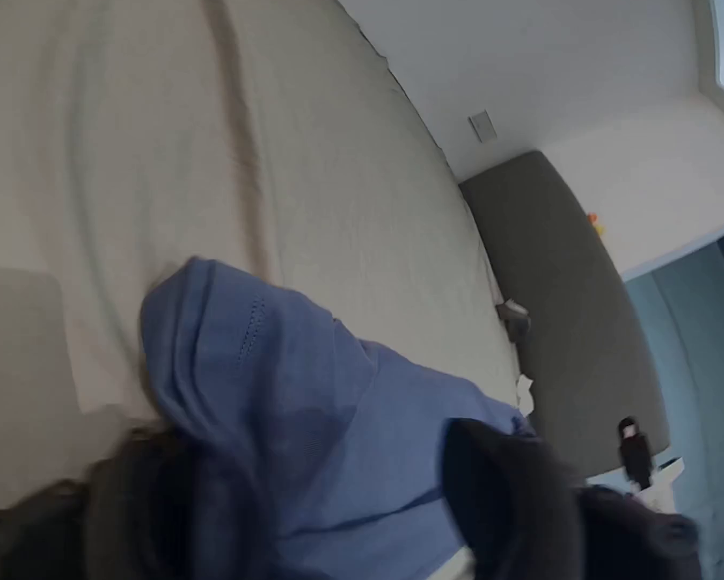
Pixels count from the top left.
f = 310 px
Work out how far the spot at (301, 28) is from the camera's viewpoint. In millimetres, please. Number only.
319
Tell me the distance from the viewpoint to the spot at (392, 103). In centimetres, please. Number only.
67.4
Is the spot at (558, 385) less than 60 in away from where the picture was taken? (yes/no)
yes
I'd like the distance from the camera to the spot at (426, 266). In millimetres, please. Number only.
382
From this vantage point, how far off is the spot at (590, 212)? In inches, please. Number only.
43.2
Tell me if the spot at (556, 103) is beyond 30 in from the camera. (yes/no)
yes
